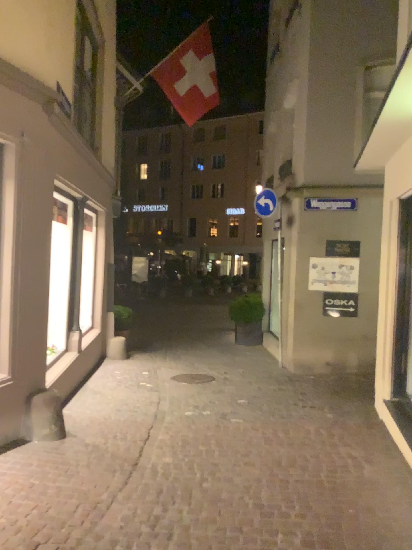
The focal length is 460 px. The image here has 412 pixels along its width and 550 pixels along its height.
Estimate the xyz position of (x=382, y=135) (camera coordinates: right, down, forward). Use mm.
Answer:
(1625, -1226, 4195)

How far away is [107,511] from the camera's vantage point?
3.06 metres

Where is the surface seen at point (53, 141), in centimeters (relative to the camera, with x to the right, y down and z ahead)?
(-158, -132, 476)

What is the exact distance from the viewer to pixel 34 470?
357 cm

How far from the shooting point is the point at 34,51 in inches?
166

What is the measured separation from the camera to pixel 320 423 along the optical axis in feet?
16.3

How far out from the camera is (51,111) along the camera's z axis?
463 centimetres

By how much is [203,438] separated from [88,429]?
116 cm

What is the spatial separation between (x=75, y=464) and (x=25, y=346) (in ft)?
3.87

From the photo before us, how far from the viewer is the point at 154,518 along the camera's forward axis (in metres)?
2.99

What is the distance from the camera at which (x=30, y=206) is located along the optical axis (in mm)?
4250

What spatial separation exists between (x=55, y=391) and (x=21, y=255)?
152 cm

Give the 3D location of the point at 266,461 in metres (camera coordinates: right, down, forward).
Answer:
(0.52, 1.65, 3.90)

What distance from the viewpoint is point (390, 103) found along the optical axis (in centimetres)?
335

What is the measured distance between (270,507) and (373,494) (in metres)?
0.82

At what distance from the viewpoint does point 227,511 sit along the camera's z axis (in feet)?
10.1
